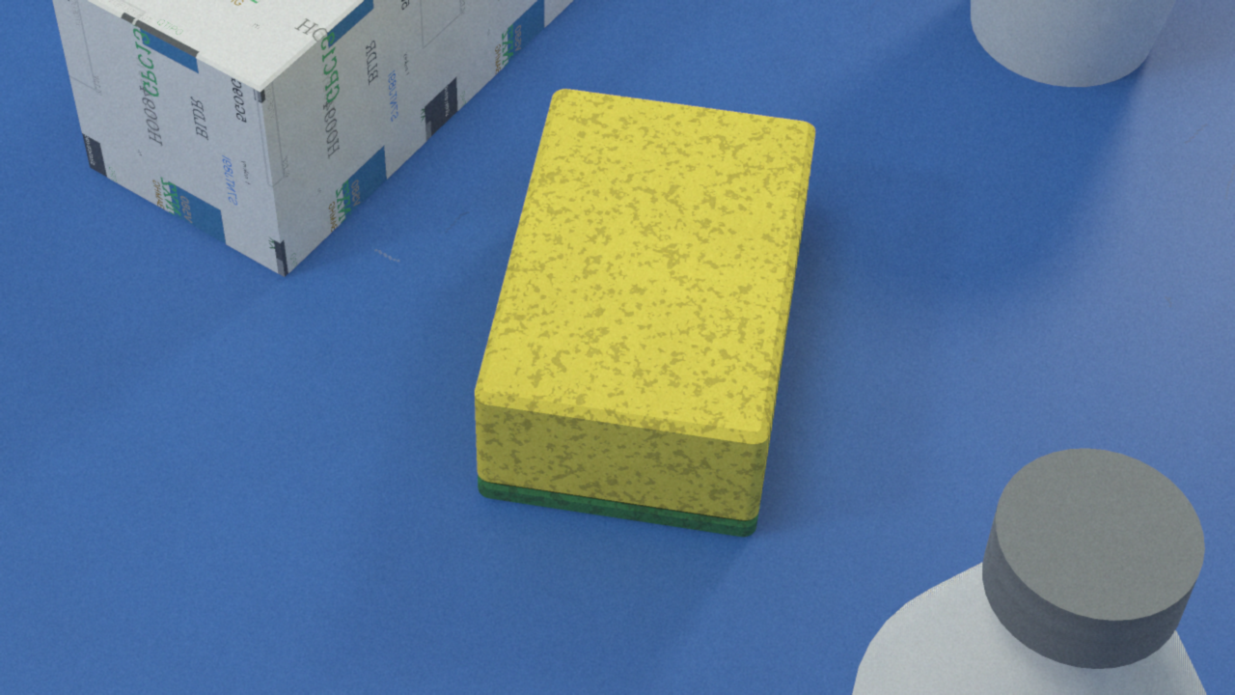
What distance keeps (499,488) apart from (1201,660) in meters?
0.170

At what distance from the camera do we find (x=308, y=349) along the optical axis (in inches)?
22.56

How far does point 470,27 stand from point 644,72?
5.7 cm

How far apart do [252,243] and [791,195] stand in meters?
0.142

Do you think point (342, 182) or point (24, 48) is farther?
point (24, 48)

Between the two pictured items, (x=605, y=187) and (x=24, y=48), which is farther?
(x=24, y=48)

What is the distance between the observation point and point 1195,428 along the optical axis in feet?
1.853

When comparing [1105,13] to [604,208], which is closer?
[604,208]

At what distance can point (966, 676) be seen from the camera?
340 mm

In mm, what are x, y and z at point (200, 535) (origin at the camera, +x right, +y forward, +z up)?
(-100, 536, -45)

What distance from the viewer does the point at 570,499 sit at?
1.768ft

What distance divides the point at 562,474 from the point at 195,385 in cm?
10.1

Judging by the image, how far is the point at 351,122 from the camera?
58.0cm

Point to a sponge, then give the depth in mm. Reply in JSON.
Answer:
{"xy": [644, 314], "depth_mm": 531}

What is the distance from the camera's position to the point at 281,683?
1.676 ft

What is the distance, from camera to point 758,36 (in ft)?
2.139

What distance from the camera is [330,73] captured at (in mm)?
559

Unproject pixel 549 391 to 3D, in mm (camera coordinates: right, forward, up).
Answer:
(-16, 516, -10)
